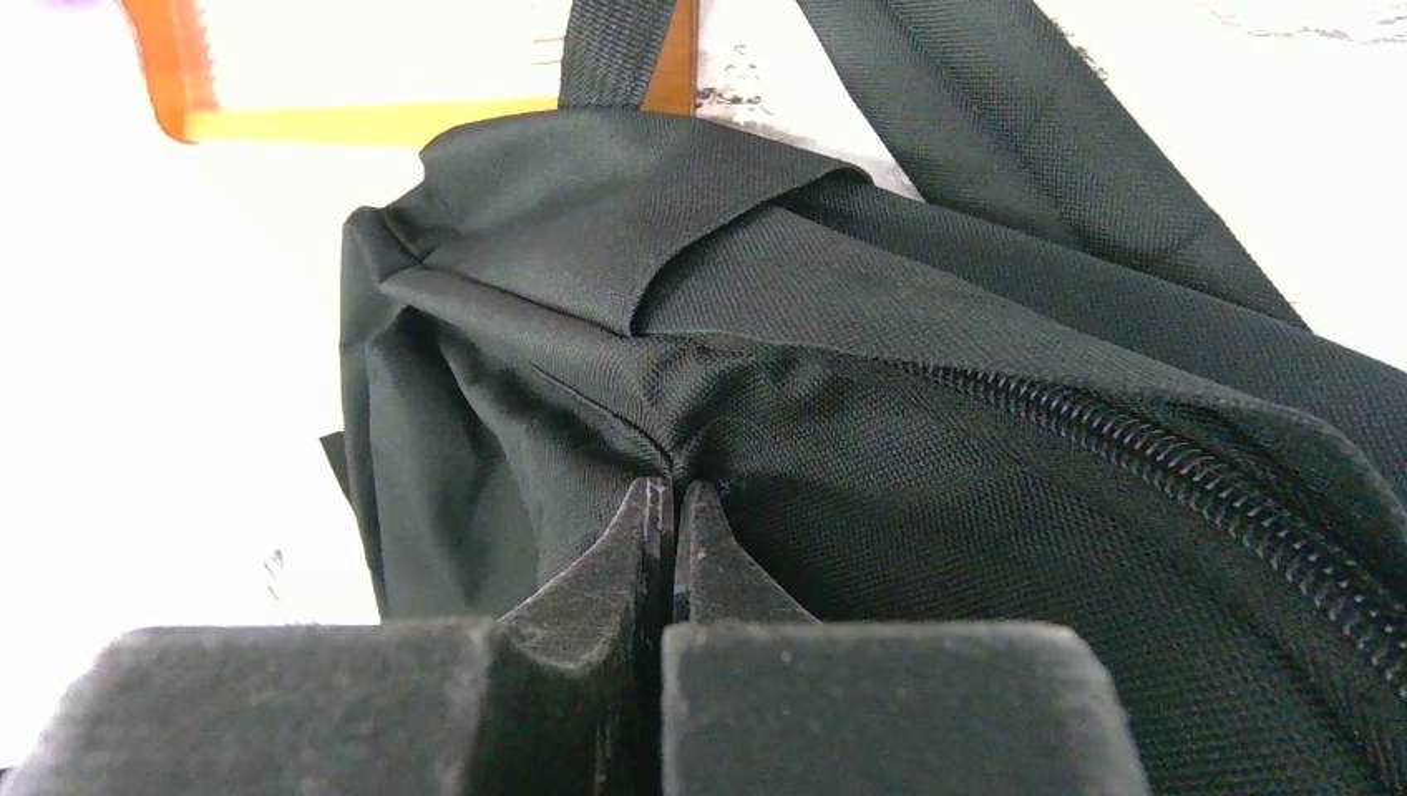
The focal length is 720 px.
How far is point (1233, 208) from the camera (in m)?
0.149
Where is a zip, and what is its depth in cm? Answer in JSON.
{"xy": [1341, 589], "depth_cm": 10.0}
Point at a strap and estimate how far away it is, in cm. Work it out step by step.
Pixel: (598, 73)
Edges: (563, 53), (657, 53)
Span in pixels = 657 - 563 = 94 px
Physical span ≈ 2.4 cm
Depth = focal length · physical span / span in pixels = 720 · 2.4 / 94 = 18.4 cm
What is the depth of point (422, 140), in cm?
30.6
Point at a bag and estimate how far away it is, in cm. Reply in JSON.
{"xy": [1012, 413], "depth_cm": 12.7}
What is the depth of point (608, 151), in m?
0.178
